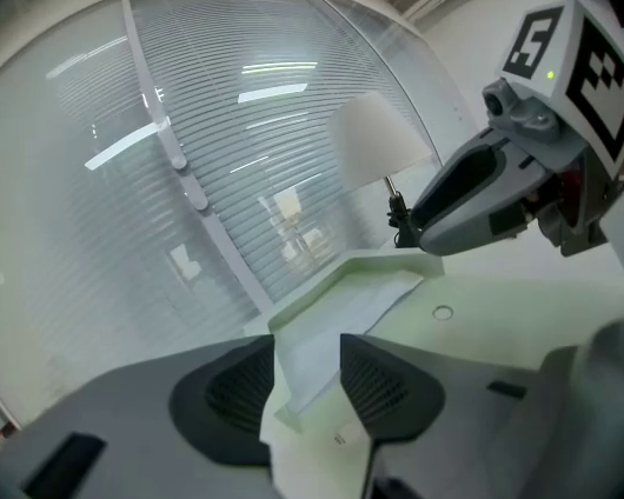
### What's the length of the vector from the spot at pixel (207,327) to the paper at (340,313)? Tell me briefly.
Somewhere around 10.7 inches.

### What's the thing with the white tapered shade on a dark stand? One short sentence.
It is a lamp.

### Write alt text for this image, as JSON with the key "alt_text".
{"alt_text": "Wrist camera view of dark gripper fingers over a pale table with a white sheet, a lamp, a second robot arm and glass panels with blinds behind"}

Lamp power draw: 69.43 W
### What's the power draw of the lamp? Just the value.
69.43 W

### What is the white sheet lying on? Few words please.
a pale green-white surface

